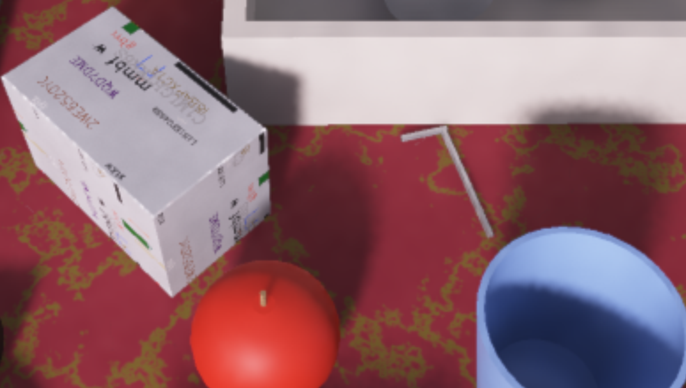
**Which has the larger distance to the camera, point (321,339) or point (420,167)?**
point (420,167)

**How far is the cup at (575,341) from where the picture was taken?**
about 45.0 cm

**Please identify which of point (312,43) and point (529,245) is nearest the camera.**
point (529,245)

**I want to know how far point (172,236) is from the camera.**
about 42.7 cm

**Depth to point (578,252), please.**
about 40.7 cm

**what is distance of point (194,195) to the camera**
about 41.9 cm

